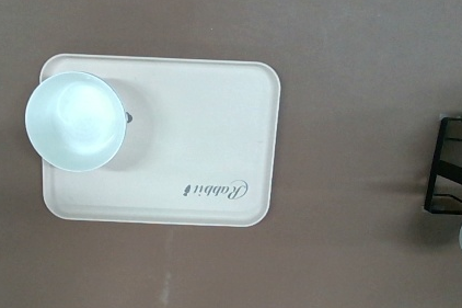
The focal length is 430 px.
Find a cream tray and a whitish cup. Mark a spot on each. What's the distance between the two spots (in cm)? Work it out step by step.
Cream tray: pixel (192, 133), depth ≈ 56.1 cm
Whitish cup: pixel (74, 123), depth ≈ 54.3 cm
Gap across the image ≈ 15.1 cm
Depth gap = 56.1 − 54.3 = 1.8 cm
Distance = √(gap across the image² + depth gap²) = √(15.1² + 1.8²) = 15.2 cm
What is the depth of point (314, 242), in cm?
59.7
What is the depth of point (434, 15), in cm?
52.6
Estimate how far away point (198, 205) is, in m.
0.58
